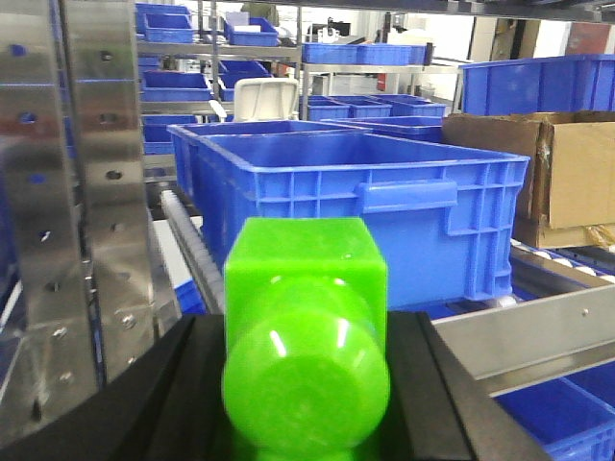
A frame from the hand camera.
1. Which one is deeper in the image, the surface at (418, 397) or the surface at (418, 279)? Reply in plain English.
The surface at (418, 279) is the farther one.
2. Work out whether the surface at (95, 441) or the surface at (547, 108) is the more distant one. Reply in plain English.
The surface at (547, 108) is further.
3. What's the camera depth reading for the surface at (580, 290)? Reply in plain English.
I'd estimate 55.1 centimetres.
